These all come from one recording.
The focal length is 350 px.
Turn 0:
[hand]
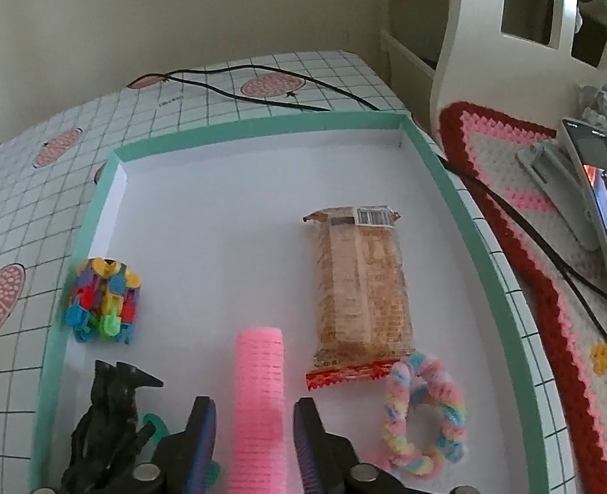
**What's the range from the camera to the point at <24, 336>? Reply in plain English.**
Measured from the camera, the point at <24, 336> is 17.5 cm away.

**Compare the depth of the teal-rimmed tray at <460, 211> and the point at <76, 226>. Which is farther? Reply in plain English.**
Of the teal-rimmed tray at <460, 211> and the point at <76, 226>, the camera is farther from the point at <76, 226>.

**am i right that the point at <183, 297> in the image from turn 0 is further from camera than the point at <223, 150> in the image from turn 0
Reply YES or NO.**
NO

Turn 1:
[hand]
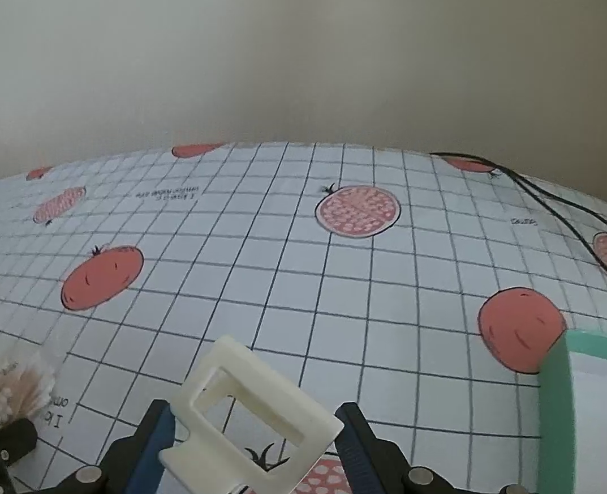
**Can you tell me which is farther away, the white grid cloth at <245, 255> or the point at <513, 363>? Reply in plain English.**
Comparing the point at <513, 363> and the white grid cloth at <245, 255>, the more distant object is the white grid cloth at <245, 255>.

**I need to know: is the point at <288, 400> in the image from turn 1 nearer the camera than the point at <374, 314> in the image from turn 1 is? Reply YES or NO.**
YES

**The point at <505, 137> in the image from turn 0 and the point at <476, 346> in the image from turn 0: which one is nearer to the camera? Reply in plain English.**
Out of the point at <505, 137> in the image from turn 0 and the point at <476, 346> in the image from turn 0, closest to the camera is the point at <476, 346> in the image from turn 0.

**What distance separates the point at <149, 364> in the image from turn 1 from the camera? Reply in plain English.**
The distance from the camera to the point at <149, 364> in the image from turn 1 is 16.9 cm.

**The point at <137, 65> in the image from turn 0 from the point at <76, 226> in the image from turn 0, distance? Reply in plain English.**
The distance separating the point at <137, 65> in the image from turn 0 and the point at <76, 226> in the image from turn 0 is roughly 33.7 cm.

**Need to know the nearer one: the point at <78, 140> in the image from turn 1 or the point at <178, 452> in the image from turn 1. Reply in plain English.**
Between the point at <78, 140> in the image from turn 1 and the point at <178, 452> in the image from turn 1, the lens is nearest to the point at <178, 452> in the image from turn 1.

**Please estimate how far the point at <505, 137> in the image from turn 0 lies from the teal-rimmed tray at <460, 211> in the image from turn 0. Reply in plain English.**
The Euclidean distance from the point at <505, 137> in the image from turn 0 to the teal-rimmed tray at <460, 211> in the image from turn 0 measures 15.9 cm.

